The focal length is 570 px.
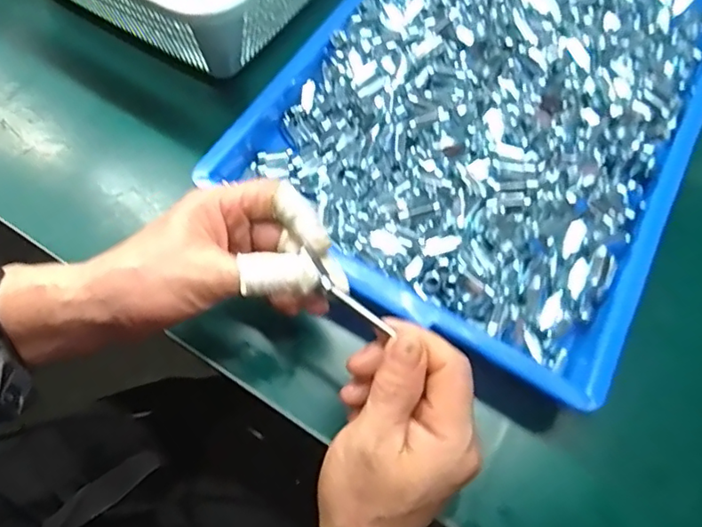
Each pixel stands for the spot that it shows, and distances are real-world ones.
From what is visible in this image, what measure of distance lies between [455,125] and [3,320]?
31.3cm

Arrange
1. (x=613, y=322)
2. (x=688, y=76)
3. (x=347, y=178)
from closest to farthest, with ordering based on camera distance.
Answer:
(x=613, y=322), (x=347, y=178), (x=688, y=76)

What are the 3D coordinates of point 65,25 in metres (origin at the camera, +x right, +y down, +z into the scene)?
(-0.267, -0.223, 0.489)

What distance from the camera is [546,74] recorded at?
0.41 metres

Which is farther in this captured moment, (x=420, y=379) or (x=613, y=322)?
(x=613, y=322)

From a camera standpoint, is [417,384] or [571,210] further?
[571,210]

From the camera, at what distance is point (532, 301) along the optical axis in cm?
38.4

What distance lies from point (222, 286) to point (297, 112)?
19.9cm

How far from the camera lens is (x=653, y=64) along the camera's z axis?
458 mm

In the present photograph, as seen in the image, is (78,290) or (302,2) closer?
(78,290)

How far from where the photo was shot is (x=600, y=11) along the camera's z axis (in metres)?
0.46

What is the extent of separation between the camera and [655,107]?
0.43m

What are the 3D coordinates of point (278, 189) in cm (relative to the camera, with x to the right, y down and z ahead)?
(-4.3, -4.3, 32.8)

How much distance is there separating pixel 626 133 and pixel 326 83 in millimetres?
222

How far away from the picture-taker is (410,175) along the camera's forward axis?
0.41 m

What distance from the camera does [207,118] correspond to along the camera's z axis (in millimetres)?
475

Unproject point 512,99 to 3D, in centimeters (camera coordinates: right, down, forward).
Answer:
(11.2, -11.6, 40.5)

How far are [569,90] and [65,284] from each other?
14.05 inches

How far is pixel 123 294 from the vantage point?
0.967 feet

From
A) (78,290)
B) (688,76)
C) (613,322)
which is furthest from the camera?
(688,76)

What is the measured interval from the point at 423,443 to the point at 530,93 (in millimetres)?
252

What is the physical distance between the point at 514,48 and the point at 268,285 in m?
0.26

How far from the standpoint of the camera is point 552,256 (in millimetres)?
390
